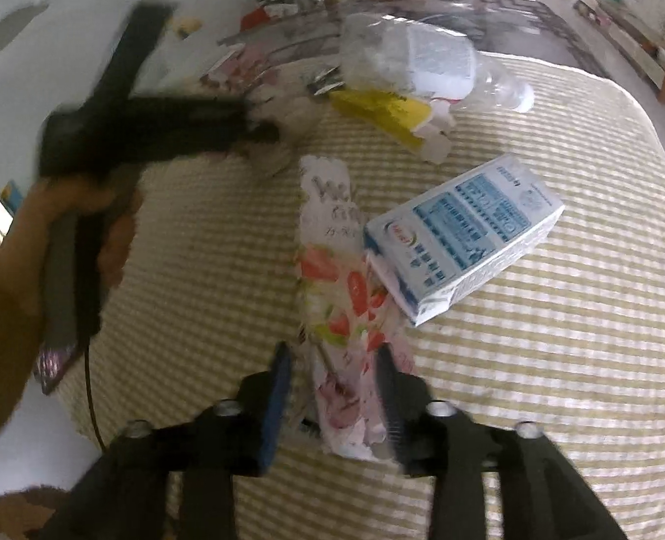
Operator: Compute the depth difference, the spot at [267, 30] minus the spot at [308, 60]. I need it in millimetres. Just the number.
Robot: 166
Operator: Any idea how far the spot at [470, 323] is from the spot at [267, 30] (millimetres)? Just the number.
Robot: 725
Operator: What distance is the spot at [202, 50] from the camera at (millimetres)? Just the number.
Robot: 421
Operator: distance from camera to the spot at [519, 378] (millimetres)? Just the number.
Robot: 138
